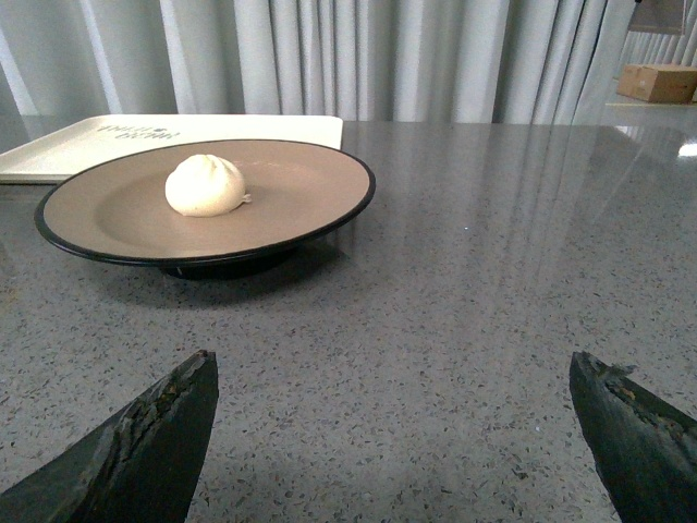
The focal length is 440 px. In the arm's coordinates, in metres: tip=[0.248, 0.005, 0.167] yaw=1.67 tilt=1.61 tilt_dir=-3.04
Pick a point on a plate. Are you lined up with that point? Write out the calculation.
Plate: pixel (110, 213)
Spot straight below the gripper: below the picture
Gap right in the picture ≈ -0.180 m
Gap up in the picture ≈ 0.210 m
Picture right, in the arm's axes = (cos(yaw), sin(yaw)) = (cos(1.67), sin(1.67)) = (-0.099, 0.995)
Picture up, in the arm's axes = (-sin(yaw), cos(yaw)) = (-0.995, -0.099)
Move = gap right × picture right + gap up × picture up = -0.180 × (-0.099, 0.995) + 0.210 × (-0.995, -0.099) = (-0.191, -0.200) m
Goal = tip + move = (0.248, 0.005) + (-0.191, -0.200) = (0.057, -0.195) m
Distance to move = √((-0.191)² + (-0.200)²) = 0.277 m
Lined up (within 0.02 m)? 0.277 ≥ 0.02, so no
